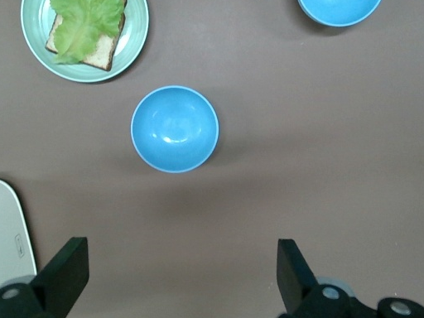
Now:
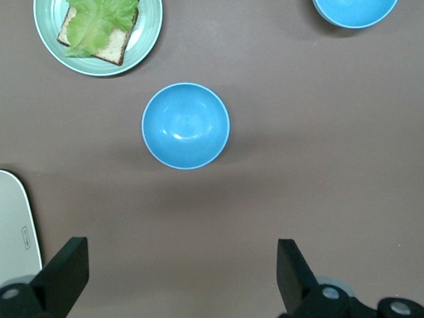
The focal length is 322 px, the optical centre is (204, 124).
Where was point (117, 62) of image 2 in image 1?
[105, 68]
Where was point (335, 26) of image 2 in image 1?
[322, 25]
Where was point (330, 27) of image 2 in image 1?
[317, 26]
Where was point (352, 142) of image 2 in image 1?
[343, 140]
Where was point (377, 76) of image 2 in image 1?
[366, 73]
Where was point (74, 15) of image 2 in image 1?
[60, 22]
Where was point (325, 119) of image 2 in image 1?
[315, 118]
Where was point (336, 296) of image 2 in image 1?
on the gripper
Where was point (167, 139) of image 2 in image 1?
[157, 143]
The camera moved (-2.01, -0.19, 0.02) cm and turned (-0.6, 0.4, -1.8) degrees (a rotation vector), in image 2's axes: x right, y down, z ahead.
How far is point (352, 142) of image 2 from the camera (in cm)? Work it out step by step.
In image 1: (343, 140)
Lens distortion: small
Without the rotation = (343, 140) rotated by (0.6, -0.4, 1.8) degrees = (340, 141)
Parallax in x = 340 − 352 = -12 px
Pixels from centre = 340 − 204 = 136 px
Depth = (focal length × move right − pixels from centre × move ahead) / parallax = (322 × (-2.01) − 136 × 0.02) / (-12) = (-647.22 − 2.72) / (-12) = -649.94 / (-12) = 54.2 cm
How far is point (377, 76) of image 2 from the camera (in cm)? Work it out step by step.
In image 1: (366, 73)
Lens distortion: small
Without the rotation = (366, 73) rotated by (0.6, -0.4, 1.8) degrees = (365, 75)
Parallax in x = 365 − 377 = -12 px
Pixels from centre = 365 − 204 = 161 px
Depth = (focal length × move right − pixels from centre × move ahead) / parallax = (322 × (-2.01) − 161 × 0.02) / (-12) = (-647.22 − 3.22) / (-12) = -650.44 / (-12) = 54.2 cm
